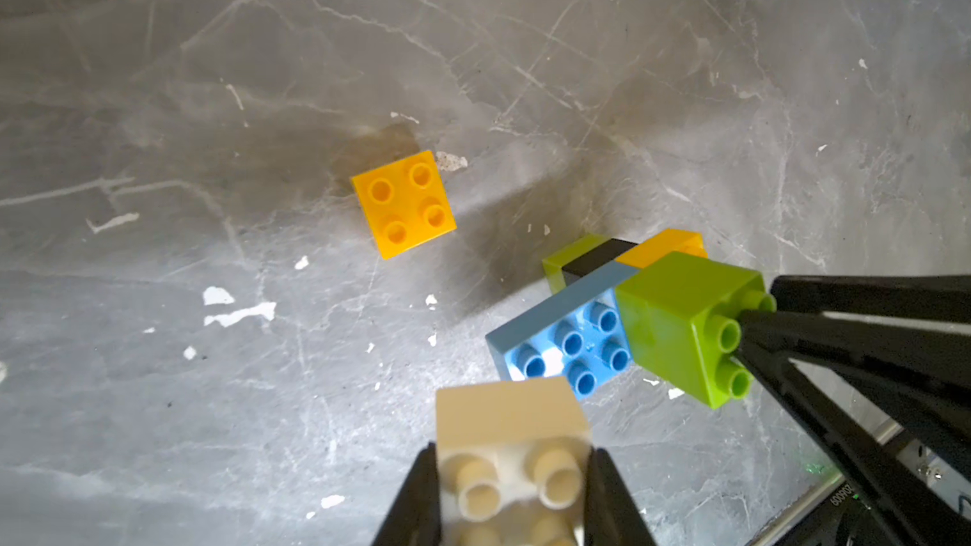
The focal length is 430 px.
Tallying items from right to left across the image, does the long blue brick at <571, 321> get tallied before the yellow lego brick at <400, 190>?
yes
If the photo were rotated 90 degrees clockwise, which would be further left: the lime green brick at <682, 300> or the yellow lego brick at <400, 190>?
the lime green brick
If a vertical line is drawn on the image halfway between the lime green brick at <682, 300> and the yellow lego brick at <400, 190>, is the yellow lego brick at <400, 190> to its right or left?
left
